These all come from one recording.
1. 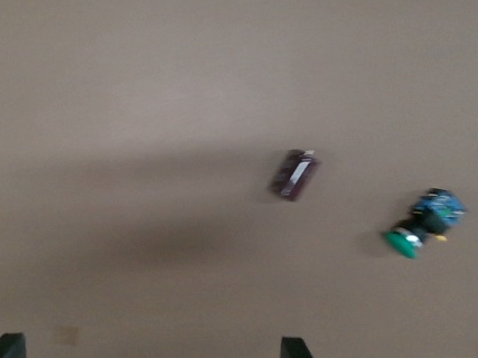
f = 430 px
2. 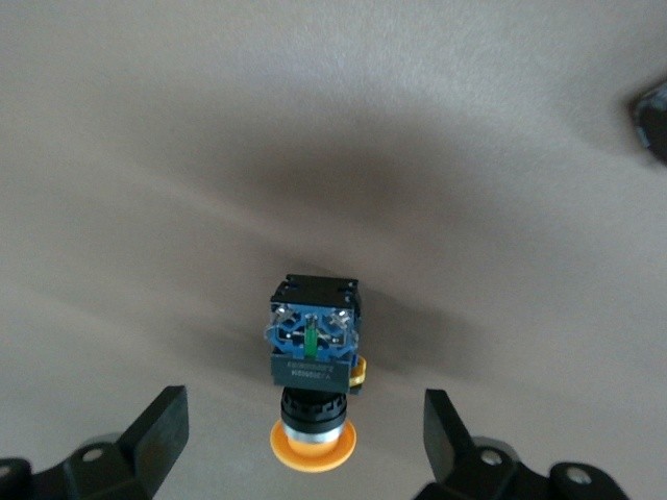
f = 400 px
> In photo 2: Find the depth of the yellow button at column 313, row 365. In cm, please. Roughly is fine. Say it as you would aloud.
sixteen centimetres
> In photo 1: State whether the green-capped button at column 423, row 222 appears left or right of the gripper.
right
